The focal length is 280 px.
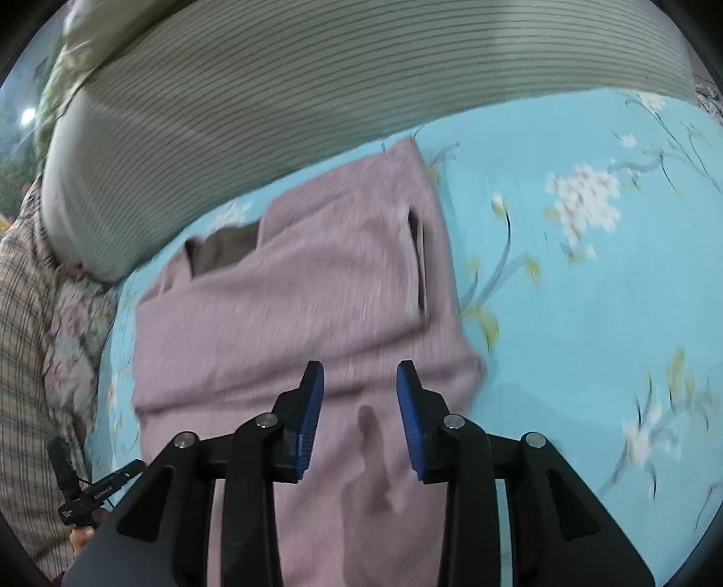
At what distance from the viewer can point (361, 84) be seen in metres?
0.216

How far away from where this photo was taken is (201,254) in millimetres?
309

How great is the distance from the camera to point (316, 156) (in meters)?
0.291

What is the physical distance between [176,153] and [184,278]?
162 millimetres

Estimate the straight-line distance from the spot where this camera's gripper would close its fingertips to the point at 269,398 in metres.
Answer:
0.111

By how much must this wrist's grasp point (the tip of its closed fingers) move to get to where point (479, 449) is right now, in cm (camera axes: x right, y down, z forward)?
(3.4, 0.6, -6.3)

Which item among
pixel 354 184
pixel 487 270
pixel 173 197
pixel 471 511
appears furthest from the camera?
pixel 173 197

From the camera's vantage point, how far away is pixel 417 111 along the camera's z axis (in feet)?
0.792

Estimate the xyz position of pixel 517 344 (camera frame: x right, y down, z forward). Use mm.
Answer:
(90, 24, 138)

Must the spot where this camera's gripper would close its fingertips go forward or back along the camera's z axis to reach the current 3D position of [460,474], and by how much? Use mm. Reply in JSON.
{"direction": "back", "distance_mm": 70}

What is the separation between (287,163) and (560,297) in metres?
0.309

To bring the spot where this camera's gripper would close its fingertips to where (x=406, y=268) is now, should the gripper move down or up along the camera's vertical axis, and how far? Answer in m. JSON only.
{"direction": "up", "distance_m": 0.056}

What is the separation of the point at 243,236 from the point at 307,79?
181 mm

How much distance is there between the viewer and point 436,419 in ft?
0.274

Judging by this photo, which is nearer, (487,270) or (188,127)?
(487,270)

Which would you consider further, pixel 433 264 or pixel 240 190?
pixel 240 190

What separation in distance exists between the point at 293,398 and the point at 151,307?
34.8 centimetres

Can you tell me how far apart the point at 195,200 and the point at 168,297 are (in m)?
0.138

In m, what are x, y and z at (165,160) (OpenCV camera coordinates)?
(-0.244, -0.179, 0.258)

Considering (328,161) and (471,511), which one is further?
(328,161)

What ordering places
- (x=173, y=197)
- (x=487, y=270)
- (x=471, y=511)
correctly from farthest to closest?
1. (x=173, y=197)
2. (x=487, y=270)
3. (x=471, y=511)

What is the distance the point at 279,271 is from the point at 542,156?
0.781 ft

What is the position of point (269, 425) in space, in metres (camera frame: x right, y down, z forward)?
(-0.027, 0.038, 0.077)

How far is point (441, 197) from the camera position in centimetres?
19.2

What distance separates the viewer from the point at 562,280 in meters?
0.135

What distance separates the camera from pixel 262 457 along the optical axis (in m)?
0.065

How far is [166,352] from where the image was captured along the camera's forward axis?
266mm
